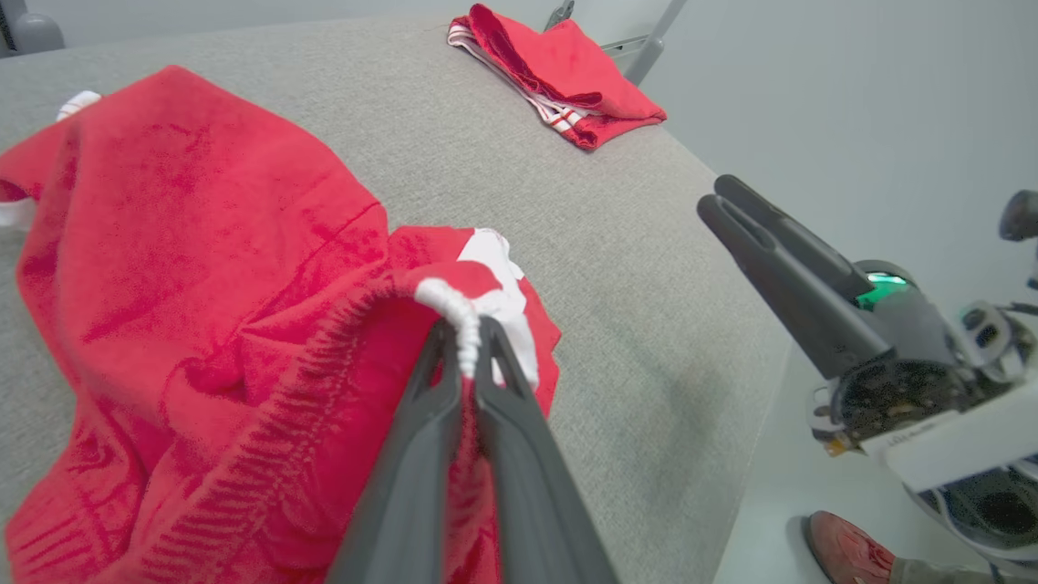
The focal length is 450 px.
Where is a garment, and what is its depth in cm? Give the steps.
Pixel: (555, 67)
Edges: (478, 5), (629, 130)
Size in pixels = sqrt((629 - 478)**2 + (130 - 5)**2) = 196 px
True size ~ 18.6 cm
Depth = focal length * true size / size in pixels = 450 * 18.6 / 196 = 42.7 cm
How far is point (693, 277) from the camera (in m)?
0.359
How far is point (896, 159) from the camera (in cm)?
77.3
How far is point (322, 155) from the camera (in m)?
0.193
